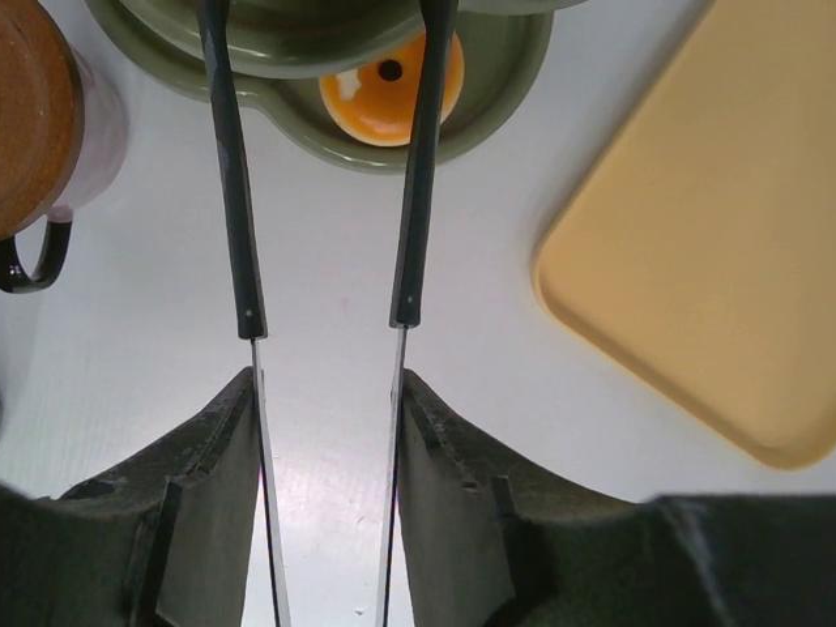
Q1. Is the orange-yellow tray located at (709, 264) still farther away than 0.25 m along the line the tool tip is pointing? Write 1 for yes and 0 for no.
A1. 0

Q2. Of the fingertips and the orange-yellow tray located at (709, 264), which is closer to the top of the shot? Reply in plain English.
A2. The orange-yellow tray located at (709, 264) is nearer the top of the shot than the fingertips.

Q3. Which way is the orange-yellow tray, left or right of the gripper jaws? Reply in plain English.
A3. I'd say right.

